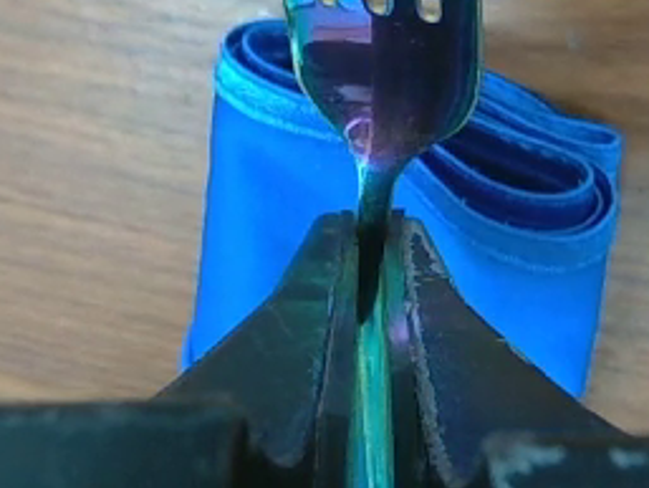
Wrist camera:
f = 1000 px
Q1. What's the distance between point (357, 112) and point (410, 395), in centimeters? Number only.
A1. 4.9

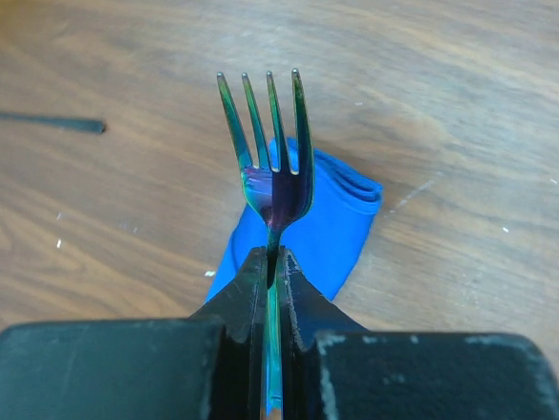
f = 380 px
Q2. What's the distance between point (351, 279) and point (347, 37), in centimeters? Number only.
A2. 15.9

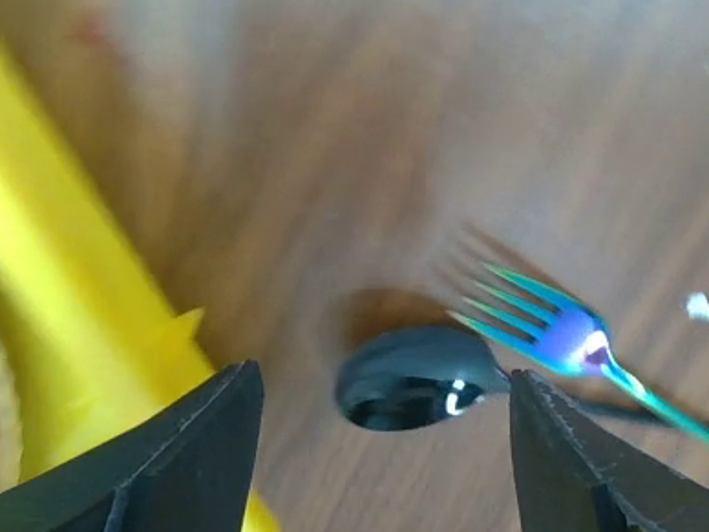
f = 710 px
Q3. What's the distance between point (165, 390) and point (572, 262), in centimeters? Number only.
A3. 12.3

